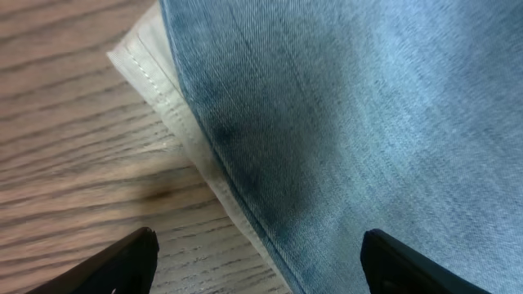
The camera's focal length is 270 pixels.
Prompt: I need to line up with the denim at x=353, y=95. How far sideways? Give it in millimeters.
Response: 42 mm to the right

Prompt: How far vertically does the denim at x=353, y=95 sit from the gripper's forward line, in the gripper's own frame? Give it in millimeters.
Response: 43 mm up

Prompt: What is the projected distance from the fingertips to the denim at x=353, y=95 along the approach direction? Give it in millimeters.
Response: roughly 45 mm

